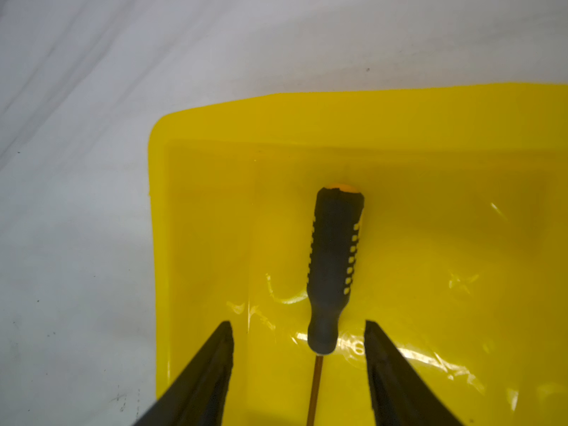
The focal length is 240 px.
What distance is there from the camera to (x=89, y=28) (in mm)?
213

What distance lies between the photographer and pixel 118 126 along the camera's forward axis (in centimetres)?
21.0

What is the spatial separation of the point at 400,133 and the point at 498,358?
13.5 cm

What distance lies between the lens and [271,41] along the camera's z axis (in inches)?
5.94

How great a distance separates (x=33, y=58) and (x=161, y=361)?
1.021 feet

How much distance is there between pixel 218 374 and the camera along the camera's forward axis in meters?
0.081

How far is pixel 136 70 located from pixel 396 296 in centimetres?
24.6

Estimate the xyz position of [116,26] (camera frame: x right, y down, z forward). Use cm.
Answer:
(-13.5, -14.1, 20.1)

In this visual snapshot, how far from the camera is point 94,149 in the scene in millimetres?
224

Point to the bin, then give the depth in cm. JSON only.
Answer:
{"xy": [444, 110], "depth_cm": 5.9}

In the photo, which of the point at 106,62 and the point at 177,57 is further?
the point at 106,62

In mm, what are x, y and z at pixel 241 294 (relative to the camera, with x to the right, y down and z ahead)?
(-27, 49, 157)

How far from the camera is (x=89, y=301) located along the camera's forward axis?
9.74 inches

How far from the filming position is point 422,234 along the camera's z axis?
0.415ft

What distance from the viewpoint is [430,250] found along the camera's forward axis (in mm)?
126

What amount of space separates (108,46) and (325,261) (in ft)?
0.791

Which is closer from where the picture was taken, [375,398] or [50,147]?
[375,398]
